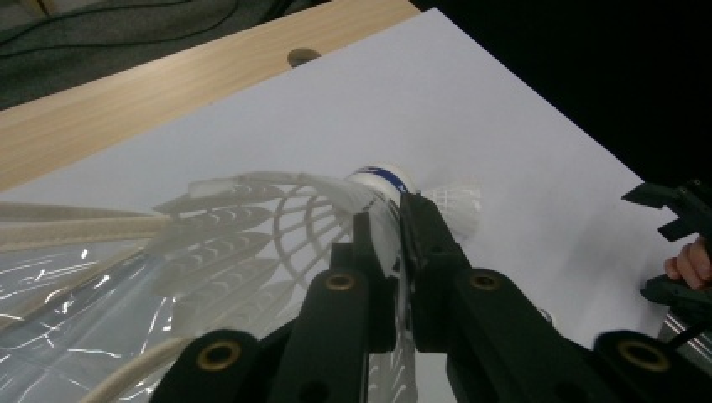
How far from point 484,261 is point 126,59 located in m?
1.307

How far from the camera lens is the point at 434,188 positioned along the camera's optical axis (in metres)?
0.367

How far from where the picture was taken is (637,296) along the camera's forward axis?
404mm

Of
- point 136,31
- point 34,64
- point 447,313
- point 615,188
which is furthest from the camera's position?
point 136,31

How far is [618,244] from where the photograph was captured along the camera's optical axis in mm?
433

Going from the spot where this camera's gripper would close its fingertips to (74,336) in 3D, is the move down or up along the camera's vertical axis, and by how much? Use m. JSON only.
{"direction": "down", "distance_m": 0.091}

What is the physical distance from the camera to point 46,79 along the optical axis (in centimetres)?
107.4

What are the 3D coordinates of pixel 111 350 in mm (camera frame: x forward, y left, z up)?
(264, 179, -108)

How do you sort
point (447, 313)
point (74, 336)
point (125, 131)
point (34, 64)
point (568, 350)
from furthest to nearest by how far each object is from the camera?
point (34, 64) > point (125, 131) > point (74, 336) > point (447, 313) > point (568, 350)

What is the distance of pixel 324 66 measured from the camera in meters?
0.450

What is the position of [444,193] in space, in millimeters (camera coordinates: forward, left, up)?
(358, -86, 8)

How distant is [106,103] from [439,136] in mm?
367

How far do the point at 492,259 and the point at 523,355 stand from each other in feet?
1.153

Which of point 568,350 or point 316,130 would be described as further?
point 316,130

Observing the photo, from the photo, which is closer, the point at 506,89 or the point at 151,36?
the point at 506,89

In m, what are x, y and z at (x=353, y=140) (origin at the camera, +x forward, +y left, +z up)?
(0.409, 0.004, 0.069)

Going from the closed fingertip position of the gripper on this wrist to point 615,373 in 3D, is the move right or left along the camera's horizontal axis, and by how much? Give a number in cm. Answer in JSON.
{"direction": "right", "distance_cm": 2.9}

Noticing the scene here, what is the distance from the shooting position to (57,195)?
0.303 m

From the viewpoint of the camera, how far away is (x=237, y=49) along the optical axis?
457 millimetres

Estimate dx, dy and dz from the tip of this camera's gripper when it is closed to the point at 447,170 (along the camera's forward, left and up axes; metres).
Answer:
(0.309, -0.096, 0.044)

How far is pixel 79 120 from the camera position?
0.360 m

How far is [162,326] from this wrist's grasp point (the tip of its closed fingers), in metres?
0.243

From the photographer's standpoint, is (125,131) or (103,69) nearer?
(125,131)

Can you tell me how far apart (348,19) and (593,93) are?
17.14 inches

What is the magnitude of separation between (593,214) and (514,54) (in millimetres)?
360

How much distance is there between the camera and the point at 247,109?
39.0cm

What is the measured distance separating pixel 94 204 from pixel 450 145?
0.370 meters
